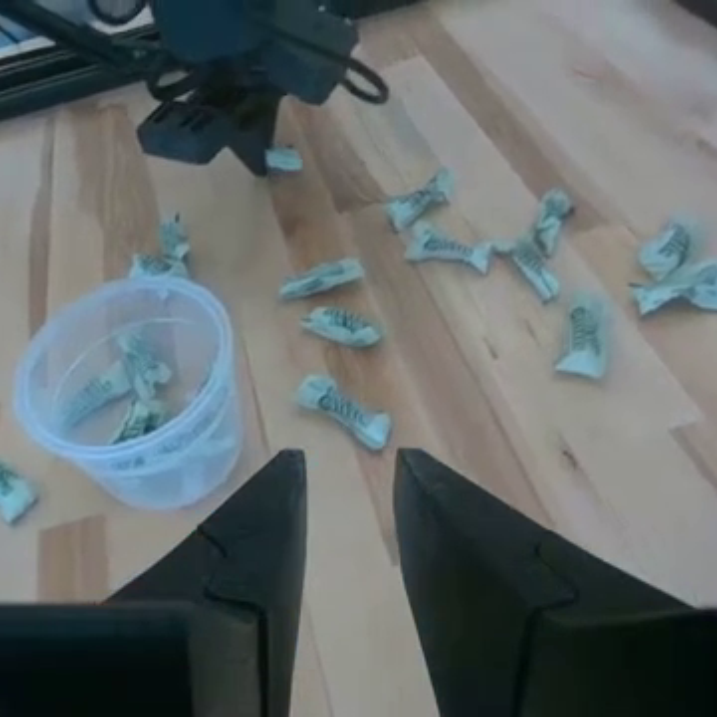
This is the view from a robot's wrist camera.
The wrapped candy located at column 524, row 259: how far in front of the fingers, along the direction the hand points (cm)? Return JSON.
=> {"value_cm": 30.3}
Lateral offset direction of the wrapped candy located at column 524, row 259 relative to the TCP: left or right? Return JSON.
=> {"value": "right"}
